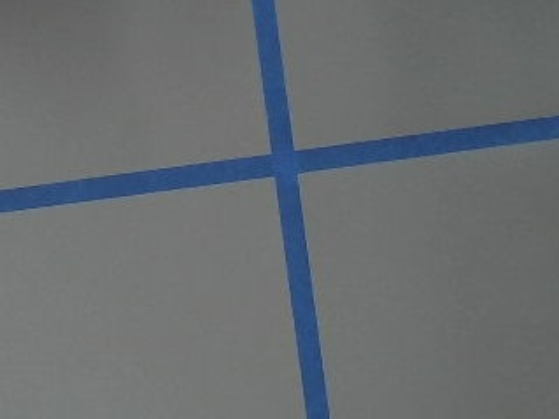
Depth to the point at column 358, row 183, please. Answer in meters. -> 0.363
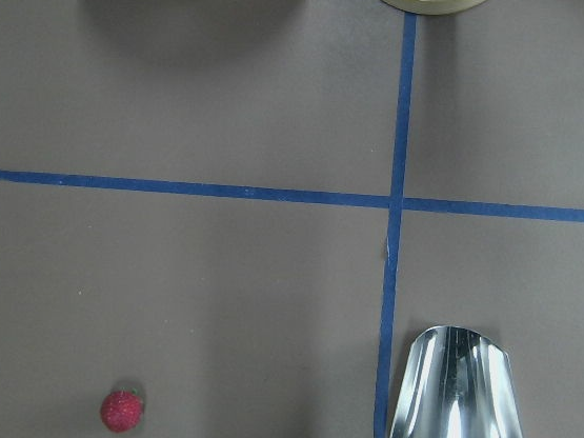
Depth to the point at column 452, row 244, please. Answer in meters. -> 0.382
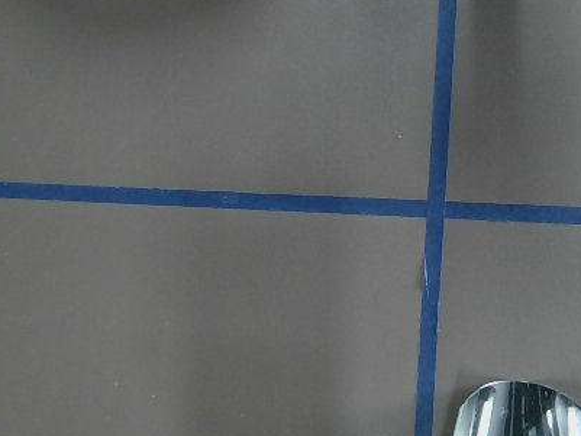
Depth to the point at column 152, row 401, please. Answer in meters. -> 0.392
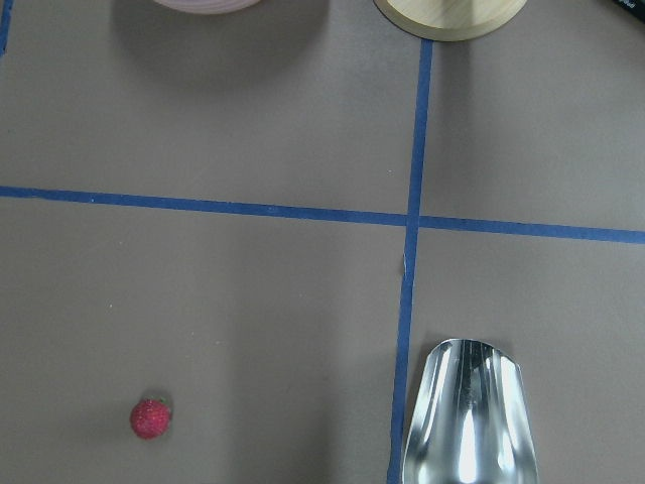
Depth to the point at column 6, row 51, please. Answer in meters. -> 0.442
